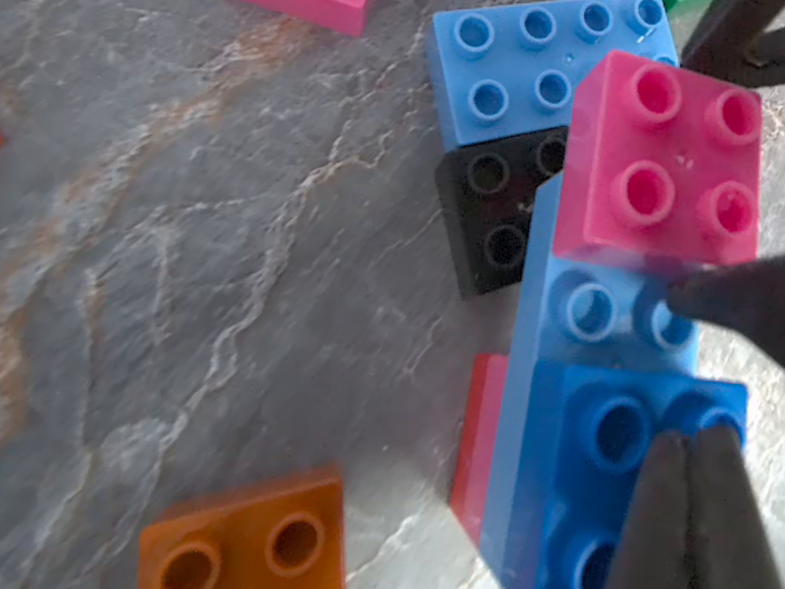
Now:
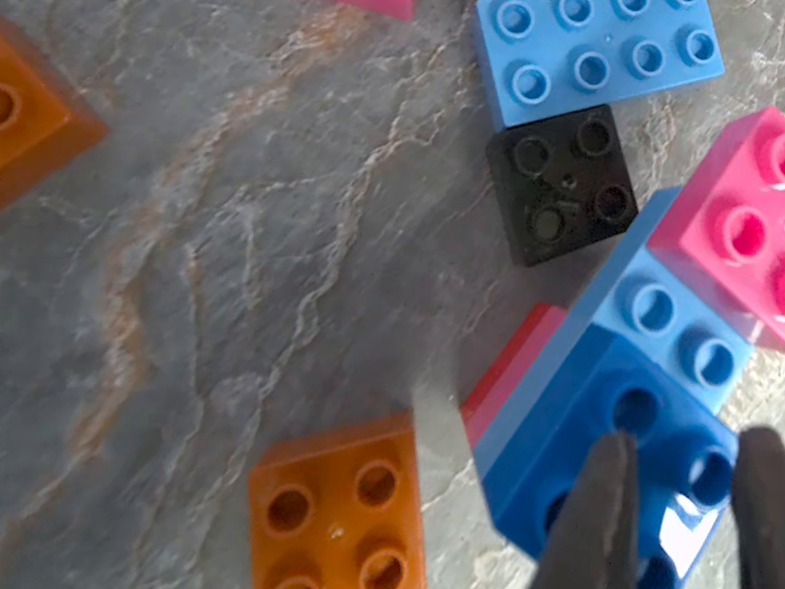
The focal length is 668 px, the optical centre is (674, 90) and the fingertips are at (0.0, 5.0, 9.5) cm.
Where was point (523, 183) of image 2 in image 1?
[475, 206]
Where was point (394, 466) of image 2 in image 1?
[318, 520]
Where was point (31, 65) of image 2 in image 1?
out of view
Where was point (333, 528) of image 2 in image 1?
out of view
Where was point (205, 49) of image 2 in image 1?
[128, 57]
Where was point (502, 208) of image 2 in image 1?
[452, 236]
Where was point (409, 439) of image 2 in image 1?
[336, 493]
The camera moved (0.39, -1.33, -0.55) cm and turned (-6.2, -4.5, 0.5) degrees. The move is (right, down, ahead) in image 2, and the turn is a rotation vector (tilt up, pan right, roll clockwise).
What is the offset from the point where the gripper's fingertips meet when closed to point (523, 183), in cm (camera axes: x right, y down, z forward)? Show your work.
In image 1: (475, 206)
Lens distortion: small
With the camera's turn undone = (475, 206) rotated by (6.2, 4.5, -0.5) degrees = (534, 132)
Parallax in y = 132 - 183 = -51 px
Pixels from centre = 132 - 90 = 42 px
Depth = (focal length * move down - pixels from centre * move ahead) / parallax = (668 * (-1.33) - 42 * (-0.55)) / (-51) = (-888.44 - (-23.1)) / (-51) = -865.34 / (-51) = 17.0 cm
Right of the camera ≈ -3.8 cm
Down from the camera ≈ 2.2 cm
From the fingertips = (right, down, depth) - fingertips = (-3.8, 2.2, 17.0) - (0.0, 5.0, 9.5) = (-3.8, -2.8, 7.5) cm
Would the fingertips close on that exact spot? no
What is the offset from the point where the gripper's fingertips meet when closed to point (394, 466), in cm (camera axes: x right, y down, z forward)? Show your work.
In image 1: (318, 520)
Lens distortion: small
With the camera's turn undone = (318, 520) rotated by (6.2, 4.5, -0.5) degrees = (404, 414)
Parallax in y = 414 - 466 = -52 px
Pixels from centre = 414 - 90 = 324 px
Depth = (focal length * move down - pixels from centre * move ahead) / parallax = (668 * (-1.33) - 324 * (-0.55)) / (-52) = (-888.44 - (-178.2)) / (-52) = -710.24 / (-52) = 13.7 cm
Right of the camera ≈ -5.8 cm
Down from the camera ≈ 7.2 cm
From the fingertips = (right, down, depth) - fingertips = (-5.8, 7.2, 13.7) - (0.0, 5.0, 9.5) = (-5.8, 2.2, 4.2) cm
Would the fingertips close on that exact spot? no
